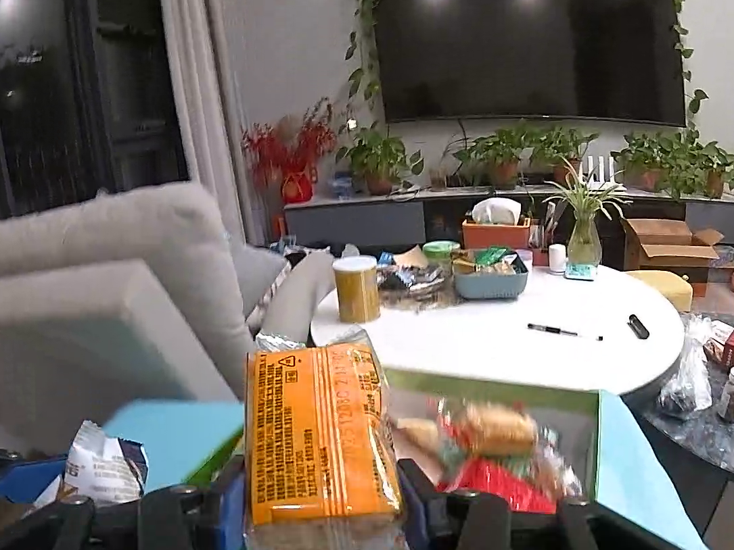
Of the orange-labelled bread pack seen at x=319, y=448 and the green-rimmed box seen at x=567, y=411, the camera is farther from the green-rimmed box.
The estimated width of the orange-labelled bread pack seen at x=319, y=448 is 3.8 cm.
From the orange-labelled bread pack seen at x=319, y=448 to the green-rimmed box seen at x=567, y=411 it is 34.2 cm.
